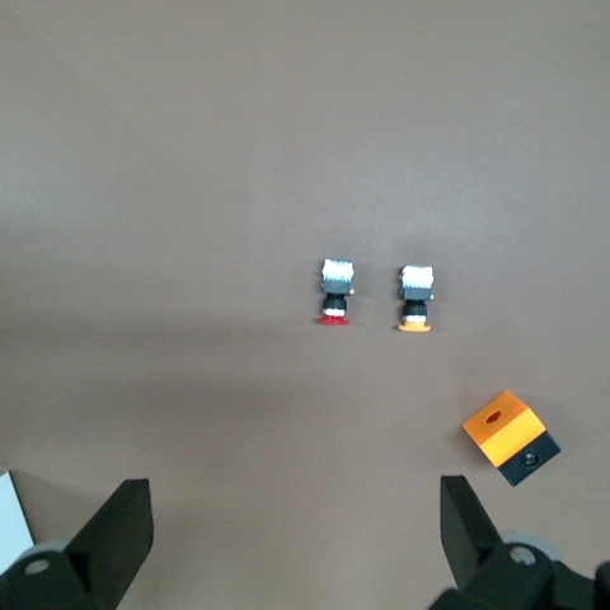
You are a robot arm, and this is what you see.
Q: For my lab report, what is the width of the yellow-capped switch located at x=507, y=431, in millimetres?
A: 71 mm
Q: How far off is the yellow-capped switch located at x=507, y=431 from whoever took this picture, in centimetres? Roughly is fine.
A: 55 cm
